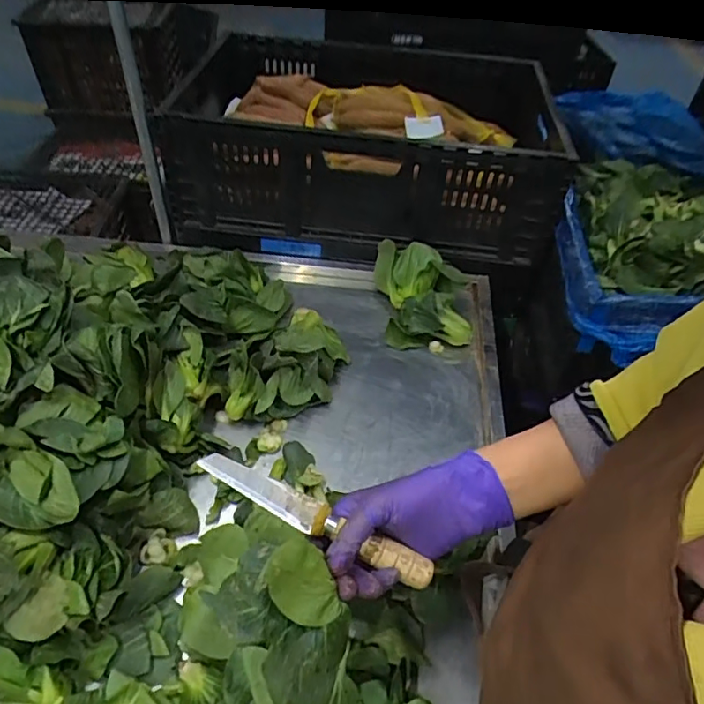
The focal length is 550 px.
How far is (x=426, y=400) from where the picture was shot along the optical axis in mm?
739

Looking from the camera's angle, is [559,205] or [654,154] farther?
[654,154]

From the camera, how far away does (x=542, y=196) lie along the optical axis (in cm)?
84.1

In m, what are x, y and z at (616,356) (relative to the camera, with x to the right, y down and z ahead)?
(0.333, 0.006, 0.691)

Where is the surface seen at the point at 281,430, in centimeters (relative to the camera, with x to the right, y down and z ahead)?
(-8.9, 9.9, 69.5)

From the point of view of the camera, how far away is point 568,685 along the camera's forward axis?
0.251 metres

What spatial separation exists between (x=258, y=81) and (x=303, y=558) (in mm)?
803

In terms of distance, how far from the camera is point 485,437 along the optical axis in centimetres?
70.3

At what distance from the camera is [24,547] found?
0.475m

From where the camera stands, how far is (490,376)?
76.8 centimetres

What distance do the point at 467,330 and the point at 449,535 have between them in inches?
16.36

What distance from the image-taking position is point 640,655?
21.1 cm

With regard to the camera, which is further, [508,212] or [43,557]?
[508,212]

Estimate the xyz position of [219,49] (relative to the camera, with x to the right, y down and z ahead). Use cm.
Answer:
(-22.6, -51.5, 93.6)

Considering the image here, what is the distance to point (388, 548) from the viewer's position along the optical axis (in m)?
0.434

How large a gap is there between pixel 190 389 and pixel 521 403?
1.819 ft

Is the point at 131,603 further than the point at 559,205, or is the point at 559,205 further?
the point at 559,205

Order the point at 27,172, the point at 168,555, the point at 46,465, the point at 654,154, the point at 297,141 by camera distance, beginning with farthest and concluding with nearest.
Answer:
the point at 27,172
the point at 654,154
the point at 297,141
the point at 168,555
the point at 46,465

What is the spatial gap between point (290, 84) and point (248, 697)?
86.2 cm

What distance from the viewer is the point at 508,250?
0.888m

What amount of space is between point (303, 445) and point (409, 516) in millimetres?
280

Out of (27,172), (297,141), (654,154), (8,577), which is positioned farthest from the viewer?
(27,172)

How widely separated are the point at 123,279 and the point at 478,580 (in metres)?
0.512
